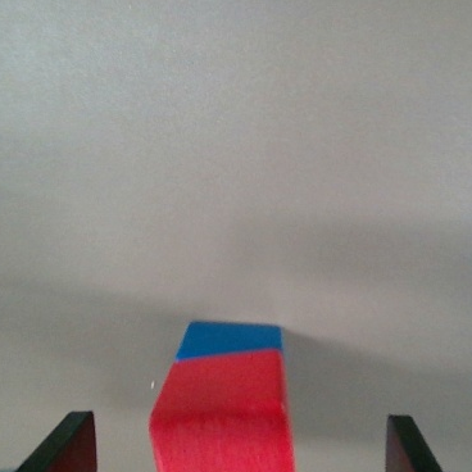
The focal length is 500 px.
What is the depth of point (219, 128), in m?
0.244
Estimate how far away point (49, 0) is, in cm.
23.1
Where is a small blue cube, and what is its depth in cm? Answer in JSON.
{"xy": [234, 339], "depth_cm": 24.4}
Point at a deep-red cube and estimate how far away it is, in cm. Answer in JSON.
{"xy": [226, 452], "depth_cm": 17.9}
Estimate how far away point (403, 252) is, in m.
0.258
